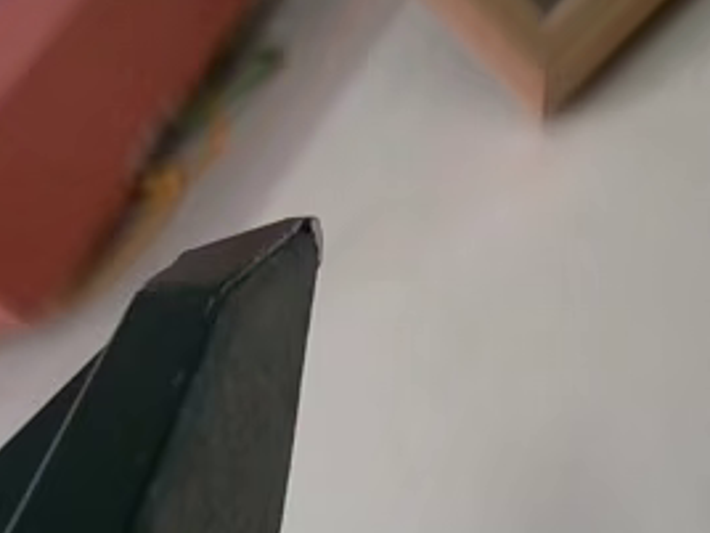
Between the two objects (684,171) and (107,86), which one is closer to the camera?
(684,171)

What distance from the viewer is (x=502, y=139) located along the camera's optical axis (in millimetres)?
234

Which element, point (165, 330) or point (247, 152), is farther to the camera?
point (247, 152)

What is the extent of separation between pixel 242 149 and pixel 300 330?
0.265 meters

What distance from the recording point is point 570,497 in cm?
15.0

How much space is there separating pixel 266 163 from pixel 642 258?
18.4 centimetres

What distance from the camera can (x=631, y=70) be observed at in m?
0.212

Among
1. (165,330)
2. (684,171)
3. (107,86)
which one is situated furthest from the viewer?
(107,86)

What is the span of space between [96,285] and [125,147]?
1.73 inches

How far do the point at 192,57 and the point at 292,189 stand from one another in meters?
0.082

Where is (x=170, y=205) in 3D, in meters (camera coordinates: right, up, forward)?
(-0.059, 0.020, 0.357)

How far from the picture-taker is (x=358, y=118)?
30.3 cm

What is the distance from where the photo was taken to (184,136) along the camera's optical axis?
0.363 metres

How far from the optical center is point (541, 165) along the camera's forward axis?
0.215m

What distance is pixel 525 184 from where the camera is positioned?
0.215 metres

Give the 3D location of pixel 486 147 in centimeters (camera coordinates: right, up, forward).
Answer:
(3.0, 2.7, 23.8)

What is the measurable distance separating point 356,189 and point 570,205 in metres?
0.085

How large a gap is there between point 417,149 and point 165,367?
0.636ft

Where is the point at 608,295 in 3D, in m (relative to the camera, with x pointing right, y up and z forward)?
(0.042, -0.005, 0.172)

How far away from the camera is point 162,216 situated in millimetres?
353

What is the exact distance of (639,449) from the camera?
14.5cm

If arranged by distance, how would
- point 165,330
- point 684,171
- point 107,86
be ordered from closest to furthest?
point 165,330 < point 684,171 < point 107,86
